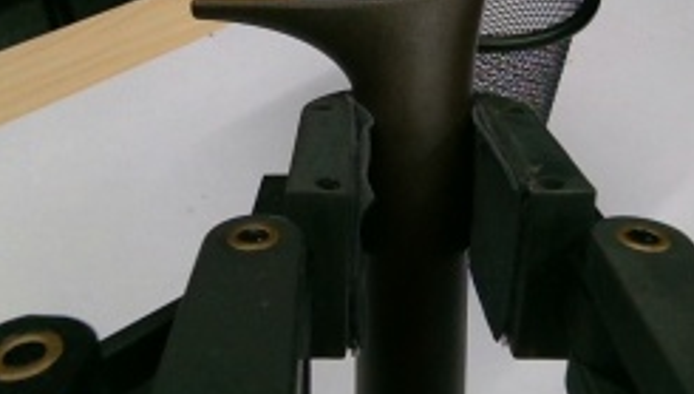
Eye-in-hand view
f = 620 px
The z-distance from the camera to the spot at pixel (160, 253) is 254 mm.
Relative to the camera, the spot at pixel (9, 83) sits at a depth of 361 mm.
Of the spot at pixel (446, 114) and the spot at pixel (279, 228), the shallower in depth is the spot at pixel (279, 228).
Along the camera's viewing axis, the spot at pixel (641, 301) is 62 mm out.
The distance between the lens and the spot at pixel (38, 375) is 59 mm.
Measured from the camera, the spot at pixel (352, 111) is 97 mm away.
